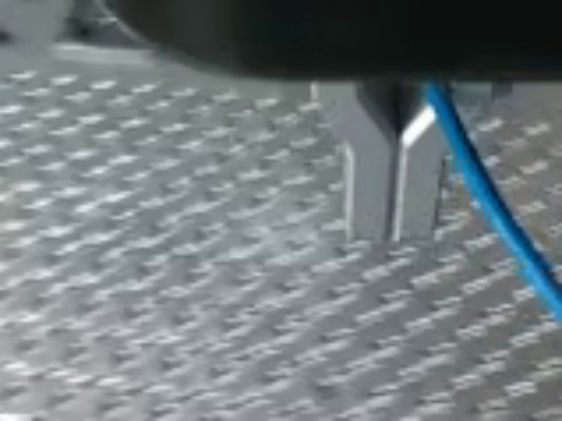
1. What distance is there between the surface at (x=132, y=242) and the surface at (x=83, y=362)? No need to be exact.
About 6 centimeters.
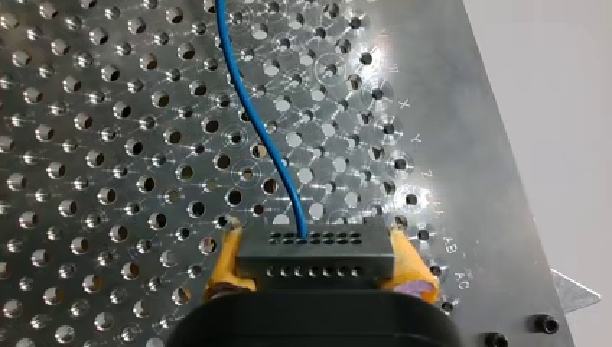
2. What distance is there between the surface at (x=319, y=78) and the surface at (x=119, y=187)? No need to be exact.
About 12 centimeters.
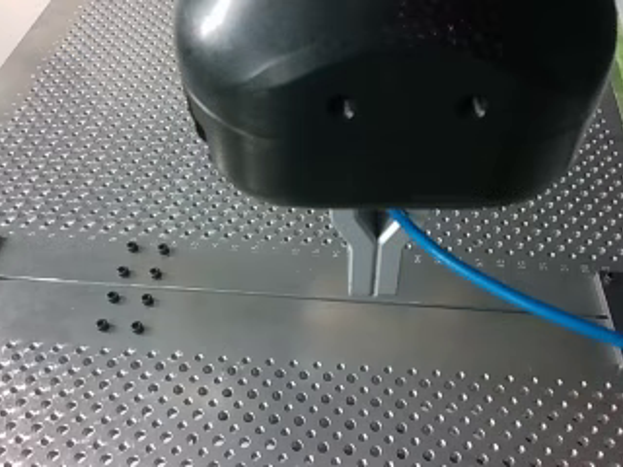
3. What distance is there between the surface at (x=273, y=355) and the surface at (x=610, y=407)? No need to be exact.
About 28 centimeters.
